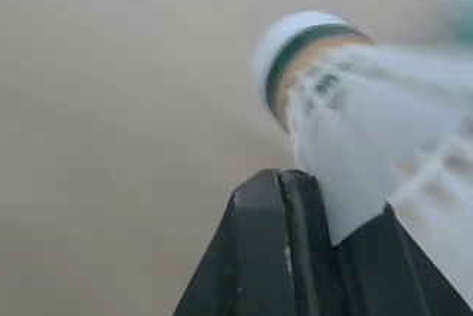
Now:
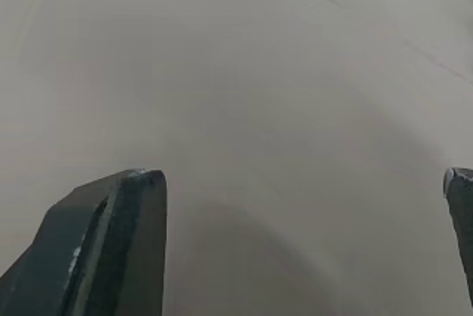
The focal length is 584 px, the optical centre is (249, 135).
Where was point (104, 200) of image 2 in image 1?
on the gripper
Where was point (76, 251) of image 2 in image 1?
on the gripper
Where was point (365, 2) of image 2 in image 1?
out of view
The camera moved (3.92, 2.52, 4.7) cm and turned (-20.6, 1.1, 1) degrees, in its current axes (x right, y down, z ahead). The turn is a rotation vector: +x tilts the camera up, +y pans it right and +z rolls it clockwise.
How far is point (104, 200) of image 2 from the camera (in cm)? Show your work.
In image 1: it moves with the camera, so can't triangulate
Depth: about 7.9 cm
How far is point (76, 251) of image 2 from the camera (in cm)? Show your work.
In image 1: it moves with the camera, so can't triangulate
Depth: about 6.7 cm
